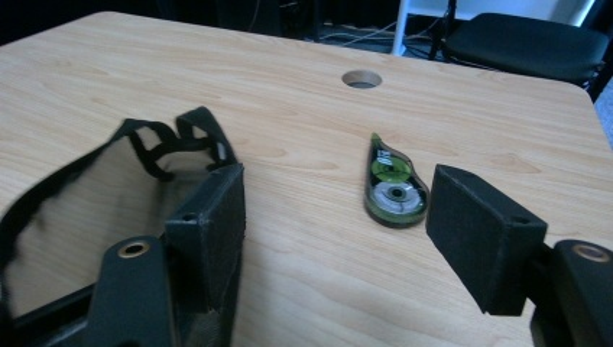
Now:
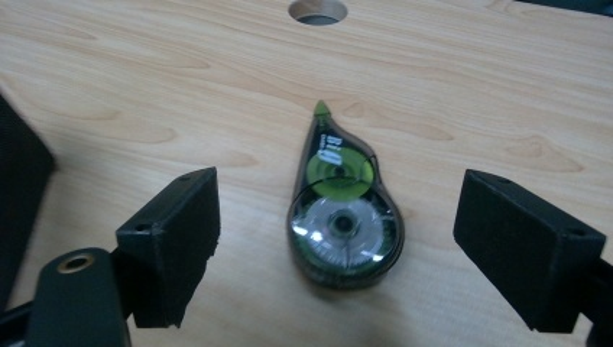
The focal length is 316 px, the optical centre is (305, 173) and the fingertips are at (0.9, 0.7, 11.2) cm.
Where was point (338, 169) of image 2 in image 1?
[390, 167]
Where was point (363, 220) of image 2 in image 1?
[407, 191]
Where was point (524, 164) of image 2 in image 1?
[503, 169]
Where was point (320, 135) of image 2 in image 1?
[376, 150]
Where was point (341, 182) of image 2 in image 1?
[393, 173]
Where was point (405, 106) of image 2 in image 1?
[426, 136]
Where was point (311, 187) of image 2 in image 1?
[375, 175]
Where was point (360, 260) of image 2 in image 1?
[408, 209]
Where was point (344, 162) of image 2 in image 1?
[393, 164]
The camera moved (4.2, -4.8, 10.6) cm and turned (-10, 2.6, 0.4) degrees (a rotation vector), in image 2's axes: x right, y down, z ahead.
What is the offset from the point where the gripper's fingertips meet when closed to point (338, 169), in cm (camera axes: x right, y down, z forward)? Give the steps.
Same point in image 1: (390, 167)
Lens distortion: small
Without the rotation = (390, 167) rotated by (10, -2.6, -0.4) degrees = (376, 111)
Shift in y = 111 - 169 = -58 px
Pixels from centre = 111 - 173 = -62 px
Depth = (focal length * move down - pixels from centre * move ahead) / shift = (316 * (-4.8) - (-62) * 10.6) / (-58) = (-1516.8 - (-657.2)) / (-58) = -859.6 / (-58) = 14.8 cm
Right of the camera = (x - centre x) * depth / focal length = (338 - 305) * 14.8 / 316 = 1.5 cm
Down from the camera = (y - centre y) * depth / focal length = (169 - 173) * 14.8 / 316 = -0.2 cm
Offset = (right, down, depth) - fingertips = (1.5, -0.2, 14.8) - (0.9, 0.7, 11.2) = (0.6, -0.9, 3.6) cm
If I closed now, would that point be between the fingertips? no
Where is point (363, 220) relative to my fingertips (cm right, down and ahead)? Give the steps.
Same point in image 1: (407, 191)
Lens distortion: small
Without the rotation = (407, 191) rotated by (10, -2.6, -0.4) degrees = (392, 135)
Shift in y = 135 - 220 = -85 px
Pixels from centre = 135 - 173 = -38 px
Depth = (focal length * move down - pixels from centre * move ahead) / shift = (316 * (-4.8) - (-38) * 10.6) / (-85) = (-1516.8 - (-402.8)) / (-85) = -1114 / (-85) = 13.1 cm
Right of the camera = (x - centre x) * depth / focal length = (363 - 305) * 13.1 / 316 = 2.4 cm
Down from the camera = (y - centre y) * depth / focal length = (220 - 173) * 13.1 / 316 = 1.9 cm
Offset = (right, down, depth) - fingertips = (2.4, 1.9, 13.1) - (0.9, 0.7, 11.2) = (1.5, 1.2, 1.9) cm
If I closed now, would that point be between the fingertips? no
